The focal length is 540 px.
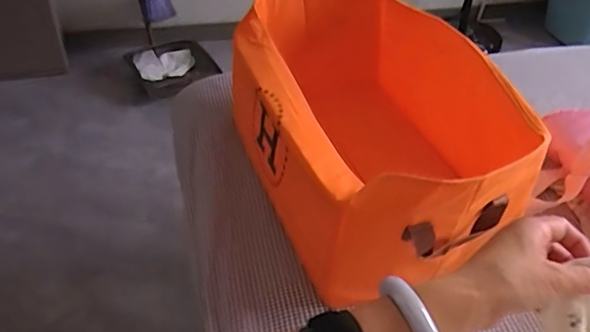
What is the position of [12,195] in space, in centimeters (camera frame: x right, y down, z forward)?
(-65.1, 6.6, 132.5)

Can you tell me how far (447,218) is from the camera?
55.7 cm

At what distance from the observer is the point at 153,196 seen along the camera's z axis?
142.9 centimetres

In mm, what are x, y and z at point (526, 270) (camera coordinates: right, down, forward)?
(165, 74, 381)

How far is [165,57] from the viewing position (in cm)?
175.8

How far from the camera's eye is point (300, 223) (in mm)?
692

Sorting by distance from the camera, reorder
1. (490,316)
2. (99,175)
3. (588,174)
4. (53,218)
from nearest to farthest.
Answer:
(490,316)
(588,174)
(53,218)
(99,175)

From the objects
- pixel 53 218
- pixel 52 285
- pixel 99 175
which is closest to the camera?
pixel 52 285

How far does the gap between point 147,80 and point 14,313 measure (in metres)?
0.786

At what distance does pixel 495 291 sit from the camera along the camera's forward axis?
369mm

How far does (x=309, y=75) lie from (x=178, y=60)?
0.950m

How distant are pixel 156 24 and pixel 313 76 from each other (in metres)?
1.078

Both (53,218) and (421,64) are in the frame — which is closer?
(421,64)

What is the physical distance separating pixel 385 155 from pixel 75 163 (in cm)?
96.8

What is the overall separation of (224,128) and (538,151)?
46.5cm

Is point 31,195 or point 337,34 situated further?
point 31,195

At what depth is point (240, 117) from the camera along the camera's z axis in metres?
0.805

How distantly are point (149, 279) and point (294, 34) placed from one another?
66.5cm

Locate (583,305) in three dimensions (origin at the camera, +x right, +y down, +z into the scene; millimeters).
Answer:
(219, 106, 405)

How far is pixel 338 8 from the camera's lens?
0.874m

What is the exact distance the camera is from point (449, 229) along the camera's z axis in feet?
1.886

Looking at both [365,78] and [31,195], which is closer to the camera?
[365,78]

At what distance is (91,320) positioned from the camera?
1.167 m
